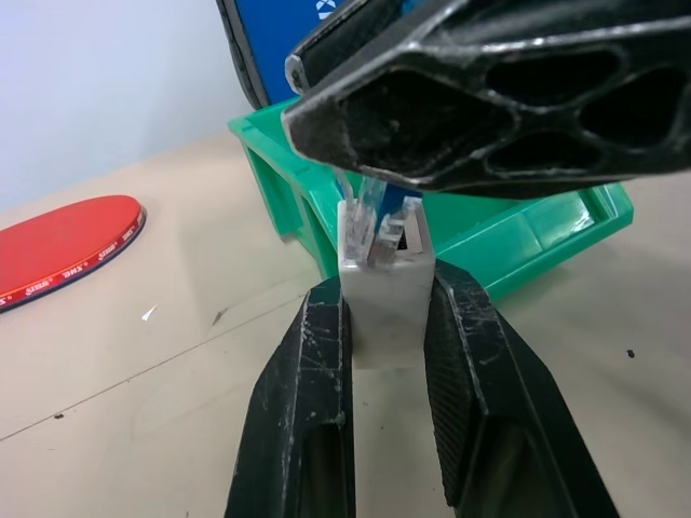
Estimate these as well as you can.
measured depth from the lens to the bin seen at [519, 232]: 16.6 centimeters.
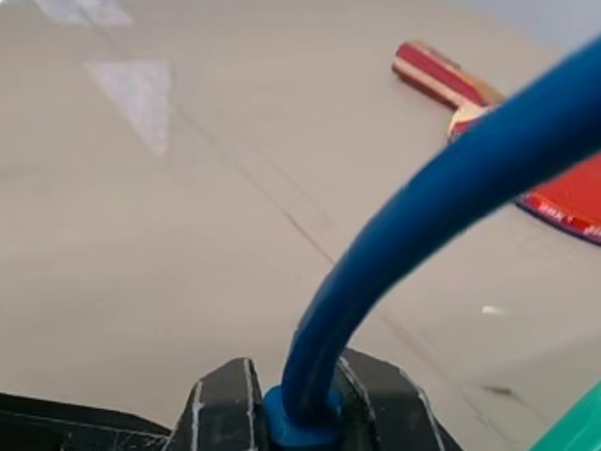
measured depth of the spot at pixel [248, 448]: 6.9 centimeters.
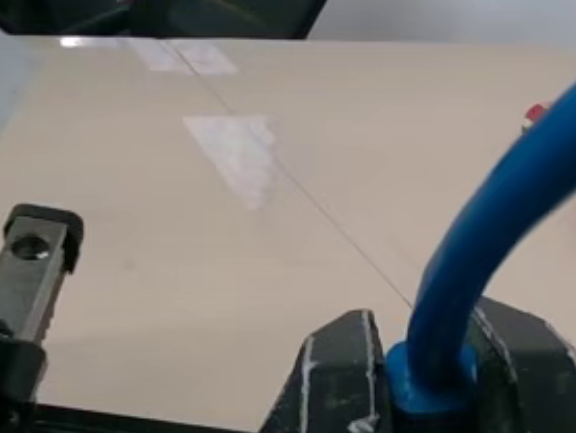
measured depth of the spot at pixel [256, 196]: 40.8 centimeters.
